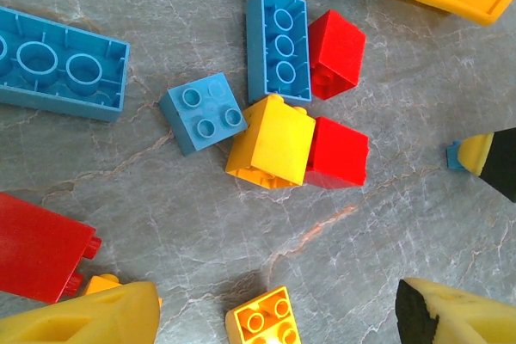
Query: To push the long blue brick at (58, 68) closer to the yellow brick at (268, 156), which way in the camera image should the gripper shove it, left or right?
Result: right
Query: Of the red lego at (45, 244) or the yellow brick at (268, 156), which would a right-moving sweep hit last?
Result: the yellow brick
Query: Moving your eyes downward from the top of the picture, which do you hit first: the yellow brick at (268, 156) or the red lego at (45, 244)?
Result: the yellow brick
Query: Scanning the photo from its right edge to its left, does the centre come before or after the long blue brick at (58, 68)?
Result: before
